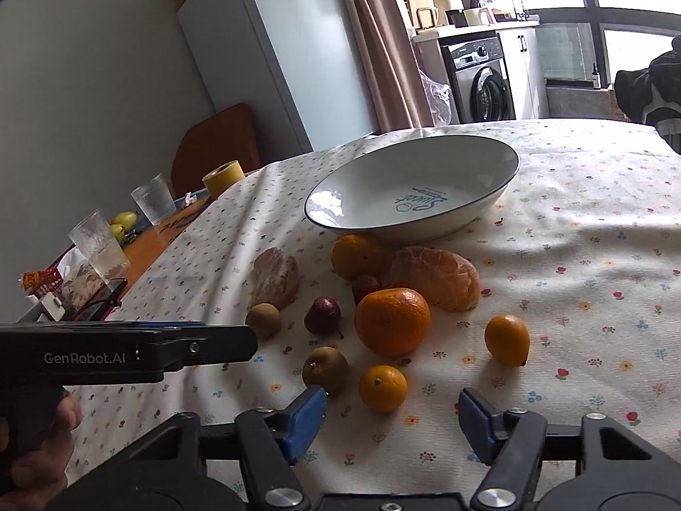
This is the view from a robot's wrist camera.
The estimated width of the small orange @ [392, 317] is 4.4cm.
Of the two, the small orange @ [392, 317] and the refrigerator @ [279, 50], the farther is the refrigerator.
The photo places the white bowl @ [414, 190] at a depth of 37.3cm.
